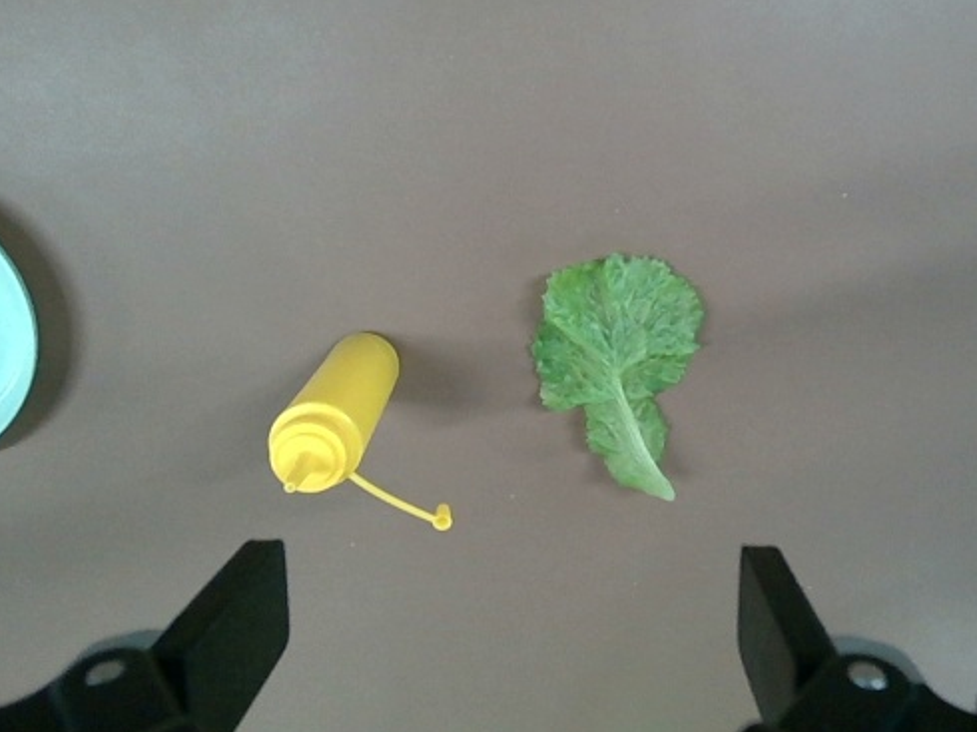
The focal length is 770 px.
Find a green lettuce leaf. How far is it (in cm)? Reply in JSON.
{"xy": [613, 344], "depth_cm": 51.7}
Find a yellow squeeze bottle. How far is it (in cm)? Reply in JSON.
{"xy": [320, 437], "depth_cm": 38.1}
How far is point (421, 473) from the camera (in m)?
0.550
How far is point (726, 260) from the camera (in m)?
0.530
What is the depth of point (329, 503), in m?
0.551
